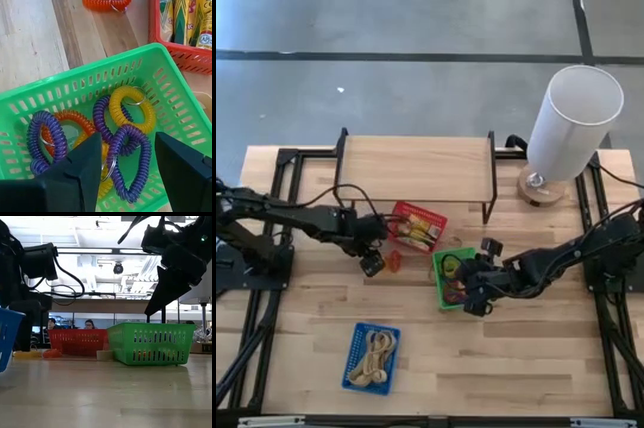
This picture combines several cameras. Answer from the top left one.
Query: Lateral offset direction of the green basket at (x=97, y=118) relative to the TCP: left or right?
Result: left
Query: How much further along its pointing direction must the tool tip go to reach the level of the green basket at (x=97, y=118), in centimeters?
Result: 6.3 centimeters
